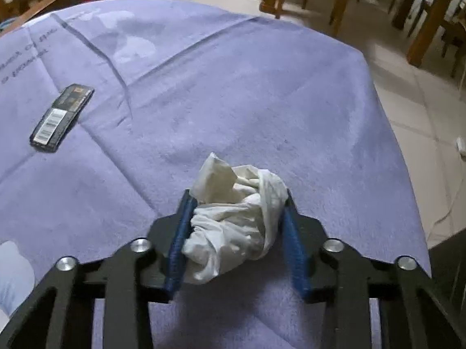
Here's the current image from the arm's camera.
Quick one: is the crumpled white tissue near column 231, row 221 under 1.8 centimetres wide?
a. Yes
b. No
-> b. No
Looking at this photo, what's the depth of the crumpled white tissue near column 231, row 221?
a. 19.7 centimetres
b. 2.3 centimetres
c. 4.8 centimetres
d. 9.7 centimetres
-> d. 9.7 centimetres
